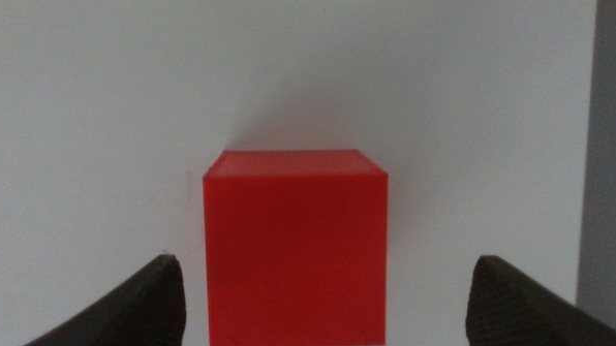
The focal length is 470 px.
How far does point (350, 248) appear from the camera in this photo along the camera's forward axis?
12.2 centimetres

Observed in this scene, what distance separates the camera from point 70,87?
0.516 ft

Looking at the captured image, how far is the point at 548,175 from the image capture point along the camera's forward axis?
17.4 cm

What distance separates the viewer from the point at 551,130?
0.562 feet

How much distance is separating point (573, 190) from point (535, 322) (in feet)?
0.341

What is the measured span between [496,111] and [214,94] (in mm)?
100

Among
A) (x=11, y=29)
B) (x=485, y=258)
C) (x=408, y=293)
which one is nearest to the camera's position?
(x=485, y=258)

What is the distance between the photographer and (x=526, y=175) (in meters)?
0.173

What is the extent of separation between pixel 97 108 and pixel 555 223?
170mm

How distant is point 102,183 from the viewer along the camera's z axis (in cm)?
16.4

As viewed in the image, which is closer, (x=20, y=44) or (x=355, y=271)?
(x=355, y=271)

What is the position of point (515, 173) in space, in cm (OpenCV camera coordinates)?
(7.5, 0.0, 17.3)

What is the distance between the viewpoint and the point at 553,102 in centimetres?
17.0

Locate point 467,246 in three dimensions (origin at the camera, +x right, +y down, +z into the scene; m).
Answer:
(0.060, 0.027, 0.177)

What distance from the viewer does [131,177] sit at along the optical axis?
164 mm

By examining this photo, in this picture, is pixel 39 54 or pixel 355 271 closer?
pixel 355 271

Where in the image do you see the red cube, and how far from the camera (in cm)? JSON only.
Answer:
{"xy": [296, 249], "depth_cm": 12.1}

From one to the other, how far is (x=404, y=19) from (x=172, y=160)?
0.094 meters
